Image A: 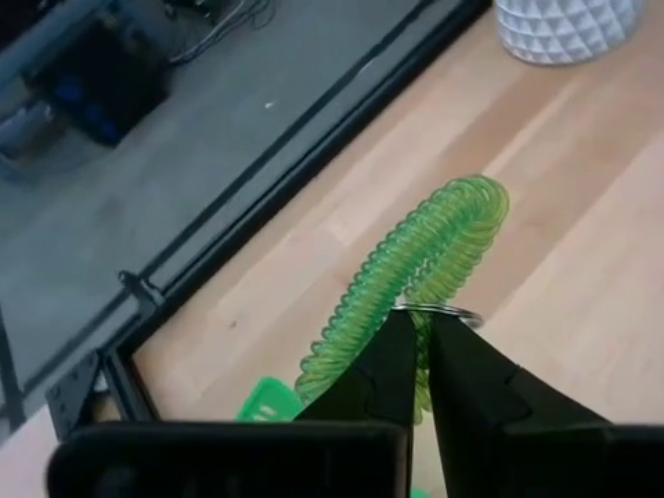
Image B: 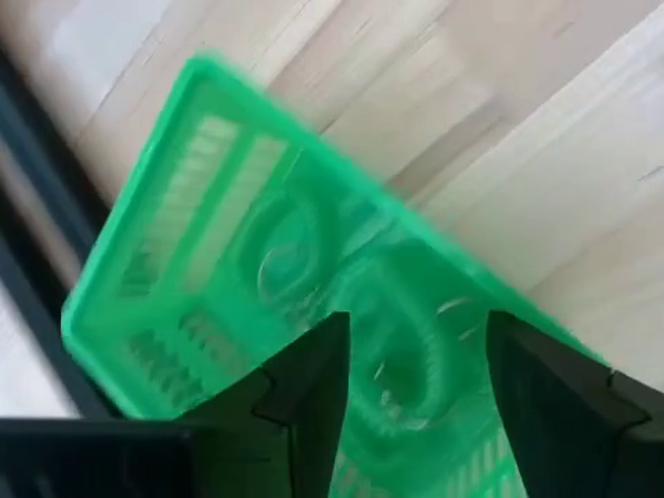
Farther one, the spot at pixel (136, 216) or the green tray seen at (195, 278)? the green tray seen at (195, 278)
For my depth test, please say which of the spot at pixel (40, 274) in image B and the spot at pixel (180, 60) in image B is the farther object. the spot at pixel (40, 274) in image B
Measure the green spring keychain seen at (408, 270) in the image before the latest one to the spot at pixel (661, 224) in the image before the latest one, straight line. ~29 cm
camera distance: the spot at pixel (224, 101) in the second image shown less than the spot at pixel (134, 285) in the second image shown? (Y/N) Y
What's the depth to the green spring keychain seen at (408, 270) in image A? ~11 cm
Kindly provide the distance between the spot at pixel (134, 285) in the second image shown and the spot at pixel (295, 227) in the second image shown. ~6 cm
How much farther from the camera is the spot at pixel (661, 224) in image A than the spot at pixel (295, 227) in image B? 12 cm
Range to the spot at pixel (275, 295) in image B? ~19 cm
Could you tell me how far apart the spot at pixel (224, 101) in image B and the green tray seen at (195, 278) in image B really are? ~9 cm
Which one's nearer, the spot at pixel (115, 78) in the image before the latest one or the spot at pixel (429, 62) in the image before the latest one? the spot at pixel (429, 62) in the image before the latest one
